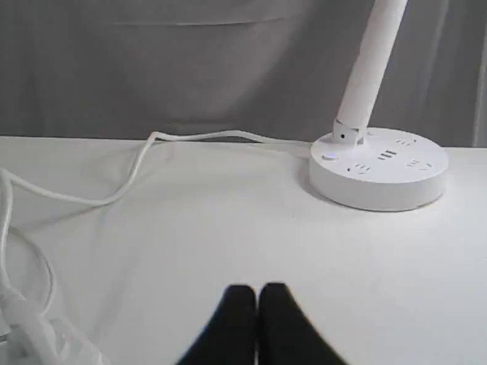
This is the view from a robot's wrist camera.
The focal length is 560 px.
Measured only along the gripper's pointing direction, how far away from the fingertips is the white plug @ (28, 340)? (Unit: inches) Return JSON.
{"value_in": 7}
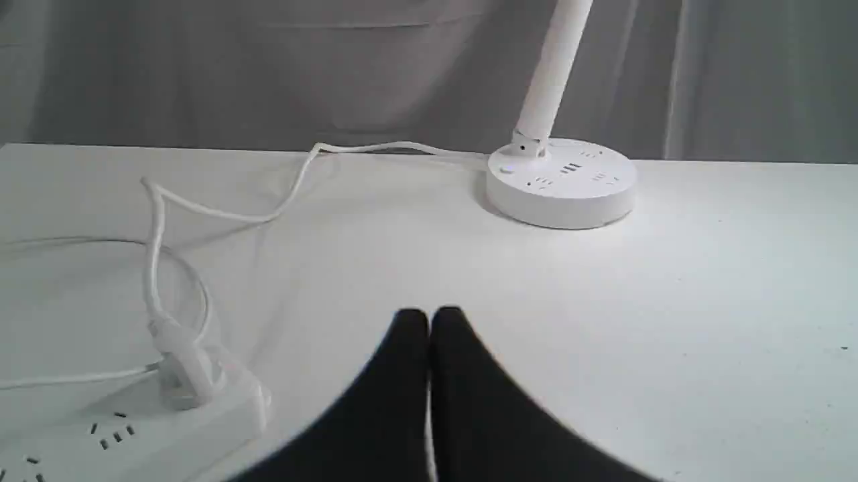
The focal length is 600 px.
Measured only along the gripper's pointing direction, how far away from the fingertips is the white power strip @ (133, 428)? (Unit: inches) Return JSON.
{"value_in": 6}
